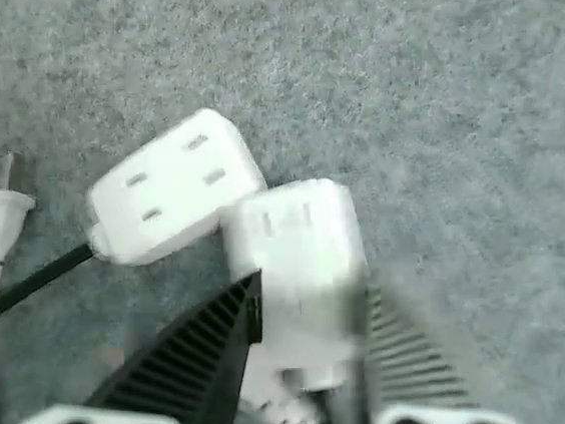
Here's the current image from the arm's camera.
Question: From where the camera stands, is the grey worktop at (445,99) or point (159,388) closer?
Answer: Point (159,388) is nearer the lens.

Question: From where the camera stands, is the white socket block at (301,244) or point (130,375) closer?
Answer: Point (130,375) is nearer the lens.

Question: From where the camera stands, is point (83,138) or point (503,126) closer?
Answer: Point (503,126) is nearer the lens.

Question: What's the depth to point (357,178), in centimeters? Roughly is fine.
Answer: Somewhere near 13 cm.

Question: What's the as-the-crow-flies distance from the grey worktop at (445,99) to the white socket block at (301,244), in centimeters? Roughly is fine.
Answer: Around 6 cm.

